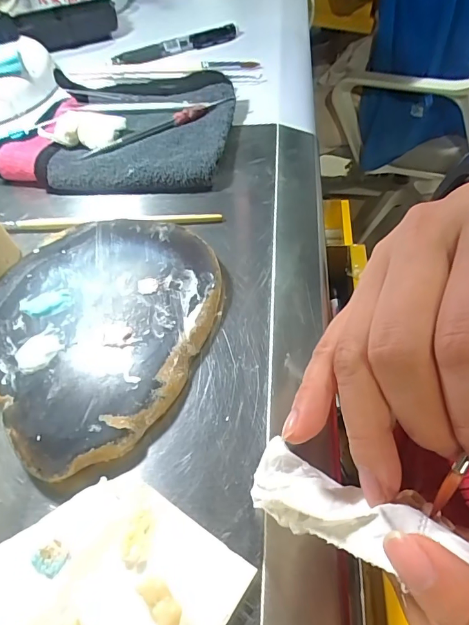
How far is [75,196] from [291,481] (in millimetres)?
262

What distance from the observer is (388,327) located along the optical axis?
0.396ft

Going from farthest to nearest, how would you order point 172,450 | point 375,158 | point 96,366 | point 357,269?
point 375,158
point 357,269
point 96,366
point 172,450

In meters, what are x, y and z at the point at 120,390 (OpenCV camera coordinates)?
(-0.052, 0.036, 0.193)

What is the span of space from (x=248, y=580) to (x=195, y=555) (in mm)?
23

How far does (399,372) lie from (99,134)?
300 millimetres

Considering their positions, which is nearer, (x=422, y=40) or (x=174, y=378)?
(x=174, y=378)

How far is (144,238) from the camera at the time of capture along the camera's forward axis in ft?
0.856

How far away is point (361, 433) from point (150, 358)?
4.36 inches

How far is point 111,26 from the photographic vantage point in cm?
51.4

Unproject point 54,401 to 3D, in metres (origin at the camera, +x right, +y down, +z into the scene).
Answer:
(-0.082, 0.041, 0.194)

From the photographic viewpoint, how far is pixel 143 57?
45.9cm

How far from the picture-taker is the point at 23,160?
0.327 meters

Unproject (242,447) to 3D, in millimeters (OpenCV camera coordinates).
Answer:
(3, 60, 179)

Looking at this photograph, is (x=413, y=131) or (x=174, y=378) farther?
(x=413, y=131)

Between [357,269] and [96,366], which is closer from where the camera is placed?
[96,366]

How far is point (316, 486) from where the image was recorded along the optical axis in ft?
0.463

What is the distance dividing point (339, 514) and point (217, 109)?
32.2cm

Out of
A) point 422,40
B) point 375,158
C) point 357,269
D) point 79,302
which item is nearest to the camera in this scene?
point 79,302

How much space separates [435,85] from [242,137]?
0.870 m

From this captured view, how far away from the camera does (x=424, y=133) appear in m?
1.101

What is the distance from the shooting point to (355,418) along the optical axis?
0.131m

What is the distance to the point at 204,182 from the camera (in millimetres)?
302
